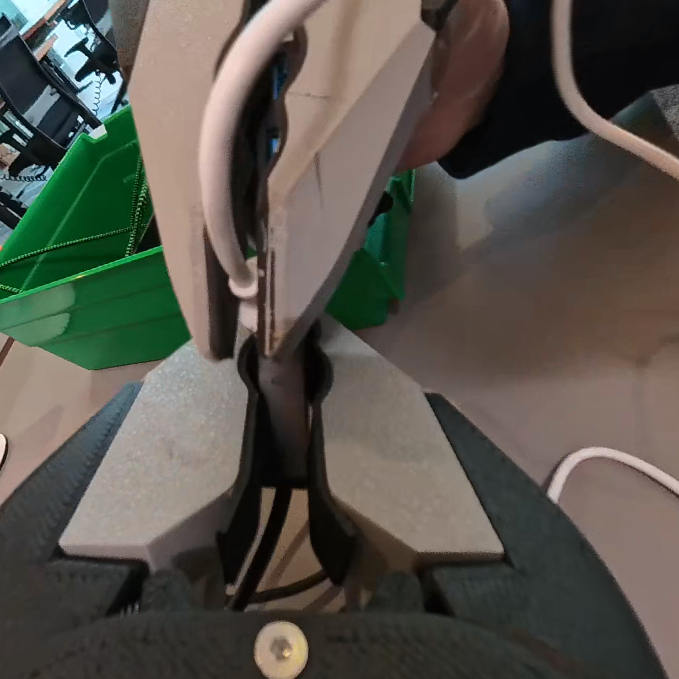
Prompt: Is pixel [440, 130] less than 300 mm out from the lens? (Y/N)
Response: Y

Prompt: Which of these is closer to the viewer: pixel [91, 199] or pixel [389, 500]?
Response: pixel [389, 500]

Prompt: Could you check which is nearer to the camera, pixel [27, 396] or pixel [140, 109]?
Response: pixel [140, 109]

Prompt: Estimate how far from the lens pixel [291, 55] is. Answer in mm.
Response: 83 mm

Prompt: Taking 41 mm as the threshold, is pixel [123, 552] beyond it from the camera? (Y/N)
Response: Y

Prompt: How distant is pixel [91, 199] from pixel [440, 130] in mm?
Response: 345 mm

